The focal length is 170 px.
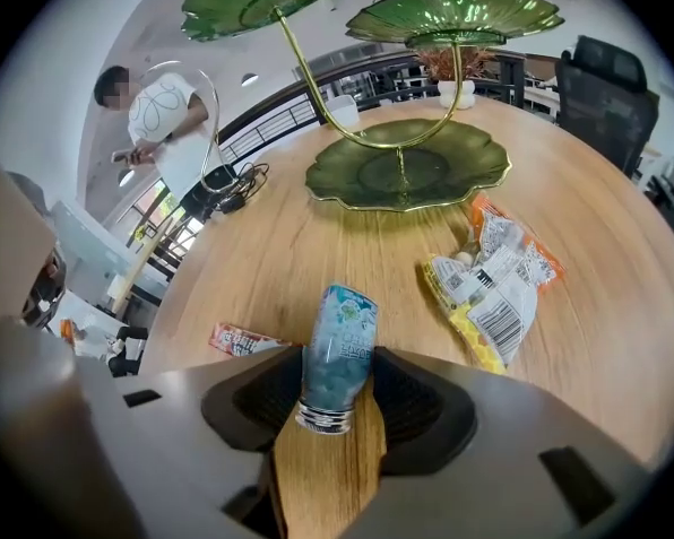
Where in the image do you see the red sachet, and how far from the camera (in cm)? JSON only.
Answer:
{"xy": [242, 340], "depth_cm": 13.5}

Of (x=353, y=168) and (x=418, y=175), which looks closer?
(x=418, y=175)

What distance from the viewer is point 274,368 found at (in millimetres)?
67

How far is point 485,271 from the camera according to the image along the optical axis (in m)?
0.075

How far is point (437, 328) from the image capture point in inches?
3.97

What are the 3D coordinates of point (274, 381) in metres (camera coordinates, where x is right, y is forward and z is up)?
(-0.027, 0.065, -0.049)

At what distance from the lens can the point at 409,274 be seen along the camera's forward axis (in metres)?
0.129

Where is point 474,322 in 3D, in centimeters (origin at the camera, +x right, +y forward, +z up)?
(7.7, 7.9, -3.0)

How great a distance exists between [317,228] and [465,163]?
20.3cm

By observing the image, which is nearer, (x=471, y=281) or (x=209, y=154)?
(x=471, y=281)

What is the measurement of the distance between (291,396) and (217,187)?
38.18 inches

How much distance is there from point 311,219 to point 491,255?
191 mm

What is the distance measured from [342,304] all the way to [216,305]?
18.3 centimetres

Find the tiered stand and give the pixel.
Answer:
(460, 20)

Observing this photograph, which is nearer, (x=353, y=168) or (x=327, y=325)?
(x=327, y=325)

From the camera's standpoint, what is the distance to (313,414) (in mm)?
80

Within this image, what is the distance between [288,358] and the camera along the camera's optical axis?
78 millimetres

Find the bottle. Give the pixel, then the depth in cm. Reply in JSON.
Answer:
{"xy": [339, 355], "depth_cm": 9.0}

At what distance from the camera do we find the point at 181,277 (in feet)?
0.930

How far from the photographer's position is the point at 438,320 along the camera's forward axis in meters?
0.103
